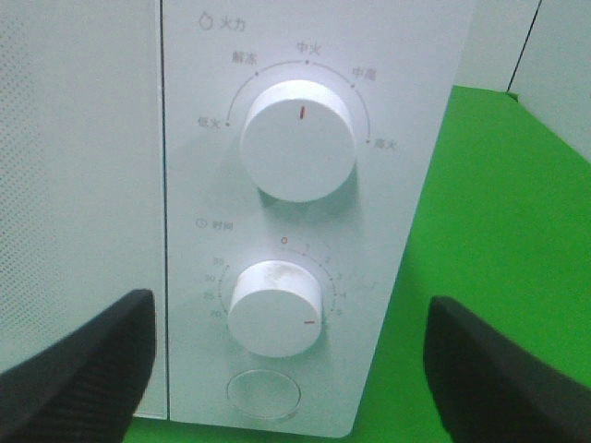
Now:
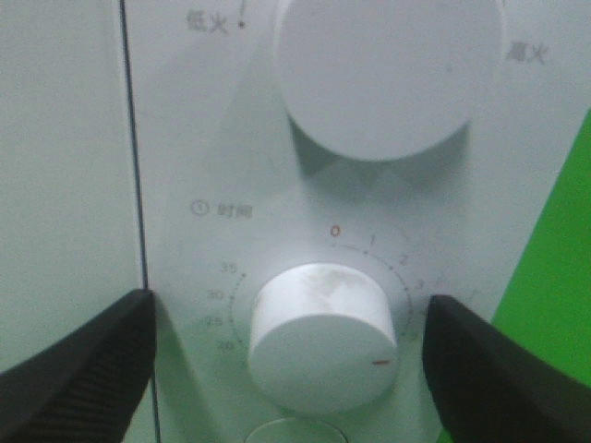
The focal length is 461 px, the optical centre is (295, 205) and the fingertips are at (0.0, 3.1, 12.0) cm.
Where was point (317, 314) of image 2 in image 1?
[268, 289]
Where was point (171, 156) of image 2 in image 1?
[186, 192]
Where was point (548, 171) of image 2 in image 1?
[408, 208]
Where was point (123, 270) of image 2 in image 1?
[152, 261]
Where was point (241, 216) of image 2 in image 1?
[226, 229]
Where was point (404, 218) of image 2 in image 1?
[325, 234]
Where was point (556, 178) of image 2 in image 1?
[414, 213]
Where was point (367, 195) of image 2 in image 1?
[302, 219]
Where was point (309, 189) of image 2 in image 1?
[267, 214]
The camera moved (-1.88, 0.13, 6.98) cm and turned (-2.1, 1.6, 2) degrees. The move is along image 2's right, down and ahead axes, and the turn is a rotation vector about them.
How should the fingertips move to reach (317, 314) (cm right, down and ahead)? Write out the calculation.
In image 1: (268, 289)
Lens distortion: small
With the camera's turn undone = (268, 289) rotated by (2.1, -1.6, -2) degrees = (258, 273)
Shift in x = 258 − 317 = -59 px
Pixels from centre = 258 − 295 = -37 px
Depth = (focal length × move right − pixels from centre × move ahead) ÷ shift = (461 × (-1.88) − (-37) × 6.98) ÷ (-59) = (-866.68 − (-258.26)) ÷ (-59) = -608.42 ÷ (-59) = 10.3 cm
Right of the camera = (x − centre x) × depth ÷ focal length = (317 − 295) × 10.3 ÷ 461 = 0.5 cm
Down from the camera = (y − centre y) × depth ÷ focal length = (314 − 205) × 10.3 ÷ 461 = 2.4 cm
Offset = (right, down, depth) − fingertips = (0.5, 2.4, 10.3) − (0.0, 3.1, 12.0) = (0.5, -0.7, -1.7) cm
Between the fingers? maybe
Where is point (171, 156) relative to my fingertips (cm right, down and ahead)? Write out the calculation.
In image 1: (186, 192)
Lens distortion: small
With the camera's turn undone = (186, 192) rotated by (2.1, -1.6, -2) degrees = (171, 179)
Shift in y = 179 − 156 = 23 px
Pixels from centre = 179 − 205 = -26 px
Depth = (focal length × move down − pixels from centre × move ahead) ÷ shift = (461 × 0.13 − (-26) × 6.98) ÷ 23 = (59.93 − (-181.48)) ÷ 23 = 241.41 ÷ 23 = 10.5 cm
Right of the camera = (x − centre x) × depth ÷ focal length = (171 − 295) × 10.5 ÷ 461 = -2.8 cm
Down from the camera = (y − centre y) × depth ÷ focal length = (156 − 205) × 10.5 ÷ 461 = -1.1 cm
Offset = (right, down, depth) − fingertips = (-2.8, -1.1, 10.5) − (0.0, 3.1, 12.0) = (-2.8, -4.2, -1.5) cm
Between the fingers? no
